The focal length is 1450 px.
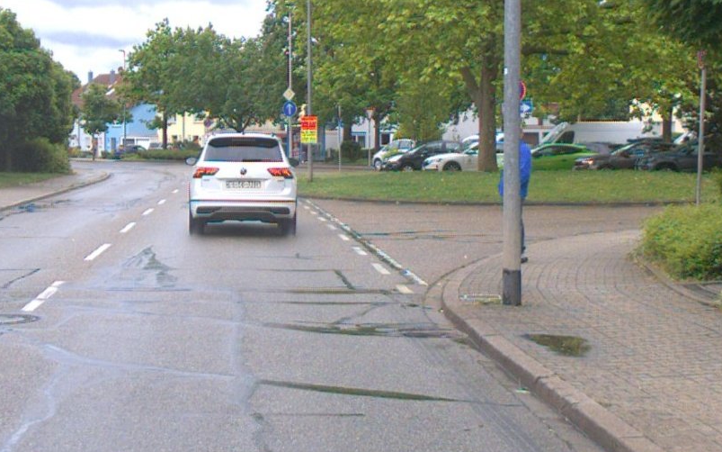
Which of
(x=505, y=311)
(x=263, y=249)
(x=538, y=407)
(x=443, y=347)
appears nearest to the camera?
(x=538, y=407)

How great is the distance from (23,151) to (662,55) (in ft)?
116

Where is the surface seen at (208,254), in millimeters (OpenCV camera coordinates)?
(-2057, 371, 19534)

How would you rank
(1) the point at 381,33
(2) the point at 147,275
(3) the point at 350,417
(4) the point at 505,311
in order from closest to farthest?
(3) the point at 350,417 < (4) the point at 505,311 < (2) the point at 147,275 < (1) the point at 381,33

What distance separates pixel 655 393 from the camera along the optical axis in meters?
8.97

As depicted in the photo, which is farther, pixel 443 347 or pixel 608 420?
pixel 443 347

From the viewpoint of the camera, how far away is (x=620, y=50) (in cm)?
4193

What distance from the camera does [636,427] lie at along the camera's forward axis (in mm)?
7702

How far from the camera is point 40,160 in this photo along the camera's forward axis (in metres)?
67.1

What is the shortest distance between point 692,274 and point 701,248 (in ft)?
0.93

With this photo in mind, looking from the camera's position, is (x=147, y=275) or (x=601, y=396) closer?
(x=601, y=396)

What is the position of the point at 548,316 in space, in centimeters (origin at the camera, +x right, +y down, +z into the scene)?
(156, 71, 1244)

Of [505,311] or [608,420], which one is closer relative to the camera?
[608,420]

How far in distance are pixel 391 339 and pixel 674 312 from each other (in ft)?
8.16

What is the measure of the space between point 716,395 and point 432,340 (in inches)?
126

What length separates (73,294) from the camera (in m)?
14.3

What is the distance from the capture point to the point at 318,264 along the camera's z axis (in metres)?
18.2

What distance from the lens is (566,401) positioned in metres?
8.94

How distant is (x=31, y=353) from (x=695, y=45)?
35.8 feet

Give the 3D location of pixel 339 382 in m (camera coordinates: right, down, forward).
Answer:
(-0.15, 0.97, 9.59)

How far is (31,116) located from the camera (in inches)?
1987

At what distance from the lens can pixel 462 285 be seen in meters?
15.2

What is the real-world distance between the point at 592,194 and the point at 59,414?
105 ft
